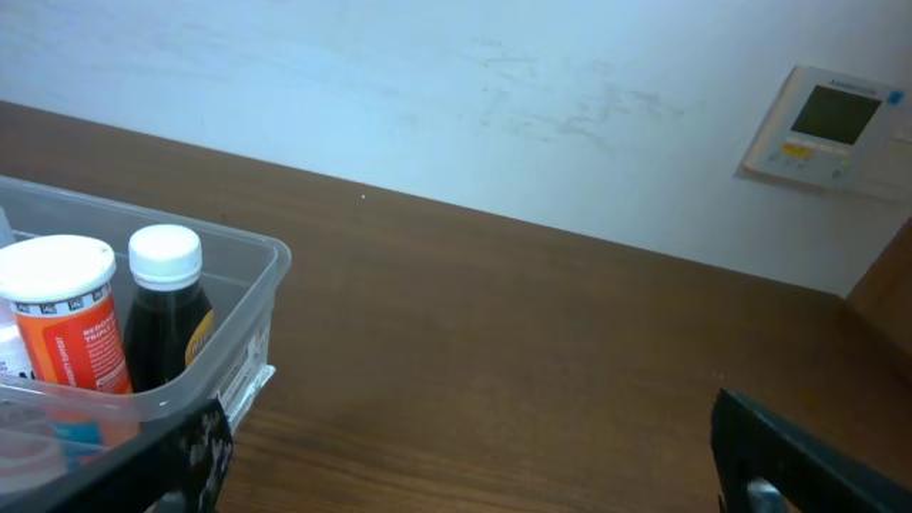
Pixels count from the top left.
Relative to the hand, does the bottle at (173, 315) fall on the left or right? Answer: left
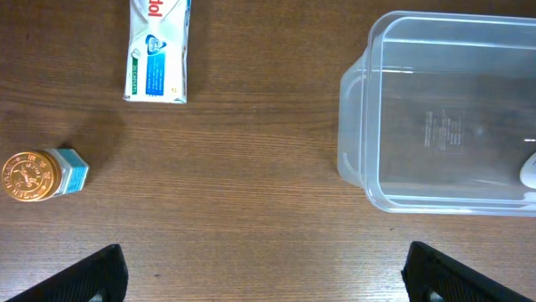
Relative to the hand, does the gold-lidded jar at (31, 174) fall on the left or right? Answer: left
